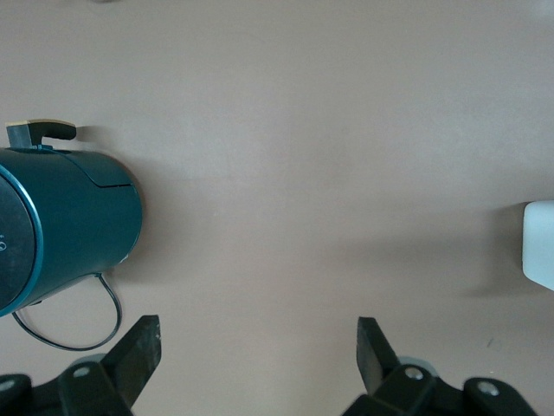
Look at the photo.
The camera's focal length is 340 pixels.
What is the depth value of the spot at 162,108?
About 62.0 centimeters.
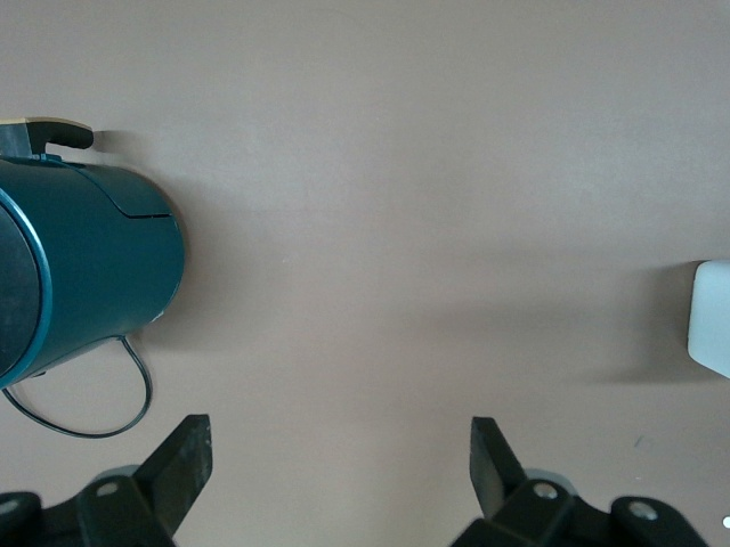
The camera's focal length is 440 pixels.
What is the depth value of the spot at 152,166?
About 60.2 centimeters.
